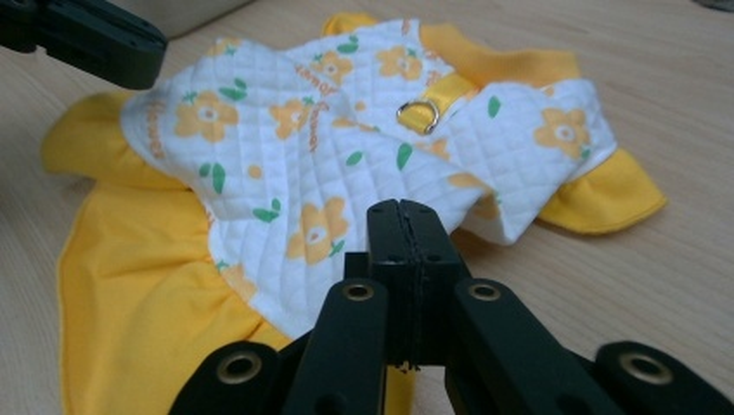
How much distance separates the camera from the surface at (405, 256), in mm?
79
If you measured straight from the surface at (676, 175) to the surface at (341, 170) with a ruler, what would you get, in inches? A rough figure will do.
7
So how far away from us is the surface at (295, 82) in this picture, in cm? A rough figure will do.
21
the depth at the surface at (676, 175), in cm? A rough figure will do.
19
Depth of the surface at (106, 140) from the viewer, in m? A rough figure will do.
0.19
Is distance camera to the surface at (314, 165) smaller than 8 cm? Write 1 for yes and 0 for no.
0
